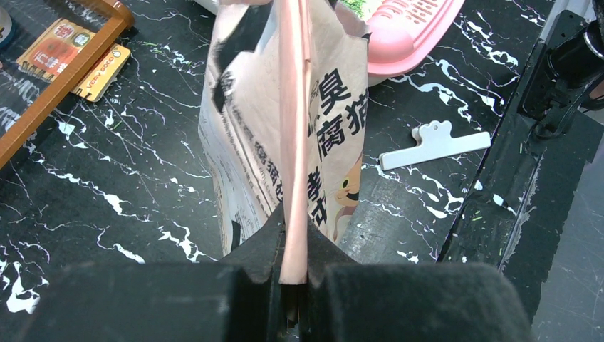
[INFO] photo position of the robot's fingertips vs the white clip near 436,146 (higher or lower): lower
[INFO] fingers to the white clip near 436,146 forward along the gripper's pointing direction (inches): 7.3
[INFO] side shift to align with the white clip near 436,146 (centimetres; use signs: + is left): -17.6
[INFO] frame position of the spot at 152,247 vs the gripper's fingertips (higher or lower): lower
